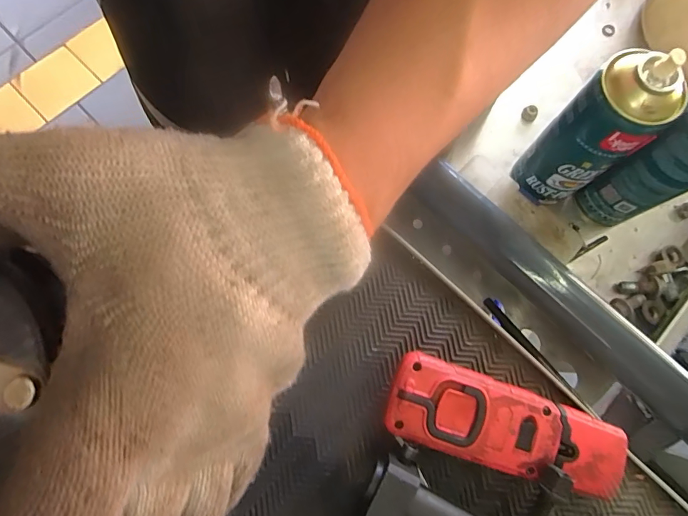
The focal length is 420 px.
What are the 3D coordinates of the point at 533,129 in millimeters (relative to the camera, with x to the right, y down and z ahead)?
(213, -145, 472)

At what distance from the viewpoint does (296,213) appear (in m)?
0.129

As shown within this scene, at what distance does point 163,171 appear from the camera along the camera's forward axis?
0.379 feet

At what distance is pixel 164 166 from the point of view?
0.381 ft

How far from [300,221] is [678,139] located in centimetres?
33.3

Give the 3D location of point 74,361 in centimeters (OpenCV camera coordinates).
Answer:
(-6.9, 2.6, 10.7)

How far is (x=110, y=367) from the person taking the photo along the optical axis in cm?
10.5

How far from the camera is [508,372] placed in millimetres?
318

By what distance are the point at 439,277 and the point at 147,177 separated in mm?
258

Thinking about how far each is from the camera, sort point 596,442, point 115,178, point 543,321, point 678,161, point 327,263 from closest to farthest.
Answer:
point 115,178 < point 327,263 < point 596,442 < point 678,161 < point 543,321

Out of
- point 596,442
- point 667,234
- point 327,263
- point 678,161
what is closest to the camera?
point 327,263

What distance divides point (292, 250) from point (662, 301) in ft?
1.460

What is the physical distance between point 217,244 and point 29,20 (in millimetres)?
1818

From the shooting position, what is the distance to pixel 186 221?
11.5 cm

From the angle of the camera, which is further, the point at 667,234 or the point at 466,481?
the point at 667,234

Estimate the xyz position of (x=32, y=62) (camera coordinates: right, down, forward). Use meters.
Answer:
(-0.995, -0.623, 1.342)

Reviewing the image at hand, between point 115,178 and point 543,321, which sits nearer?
point 115,178

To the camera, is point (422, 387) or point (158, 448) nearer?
point (158, 448)

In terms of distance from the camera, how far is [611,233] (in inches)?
17.33

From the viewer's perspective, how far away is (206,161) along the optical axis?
0.402 feet

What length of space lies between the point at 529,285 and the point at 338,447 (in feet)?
0.669

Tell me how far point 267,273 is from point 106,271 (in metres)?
0.043

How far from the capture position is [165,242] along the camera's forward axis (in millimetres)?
112
